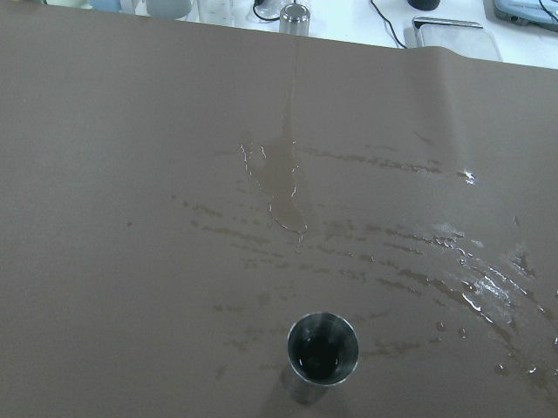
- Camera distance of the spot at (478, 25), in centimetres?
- The distance between the camera and the spot at (478, 25) comes out to 79.6cm.
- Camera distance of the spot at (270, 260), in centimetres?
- The distance between the camera and the spot at (270, 260) comes out to 41.9cm.
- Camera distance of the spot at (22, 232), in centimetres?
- The distance between the camera and the spot at (22, 232) comes out to 42.1cm.
